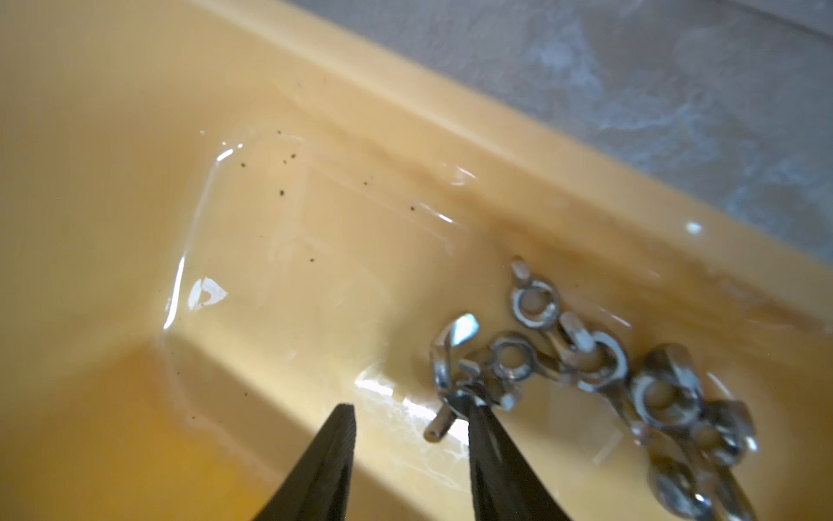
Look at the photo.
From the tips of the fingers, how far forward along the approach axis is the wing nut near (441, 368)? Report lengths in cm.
The axial distance from the jaws to the wing nut near (441, 368) is 1.6 centimetres.

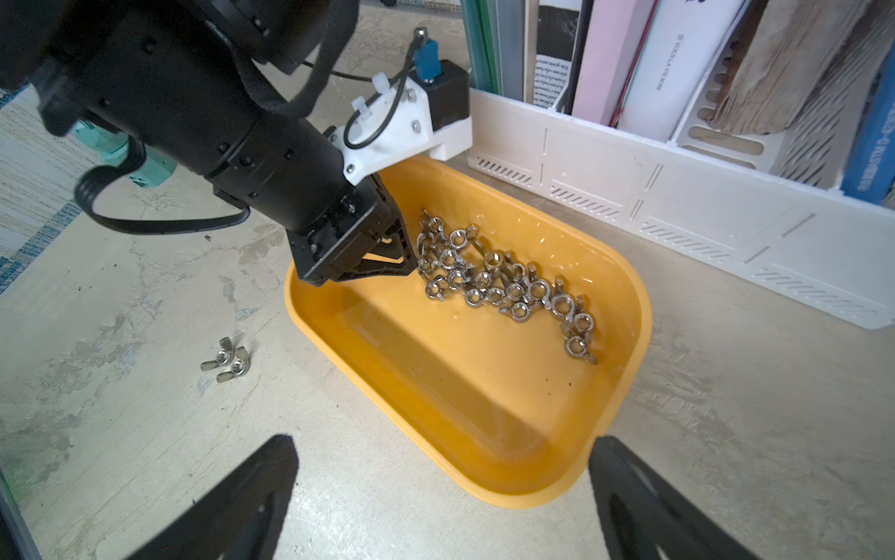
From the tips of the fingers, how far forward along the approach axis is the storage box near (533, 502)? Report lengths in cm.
The axial distance from the jaws to the storage box near (533, 502) is 3.6 centimetres.

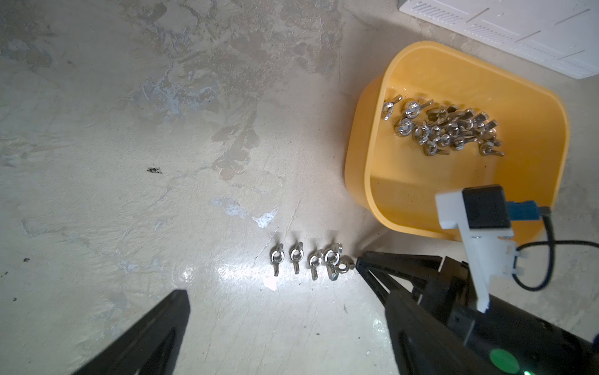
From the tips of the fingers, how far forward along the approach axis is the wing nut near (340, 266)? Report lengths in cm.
The axial distance from the jaws to the wing nut near (340, 266) is 12.4 centimetres.

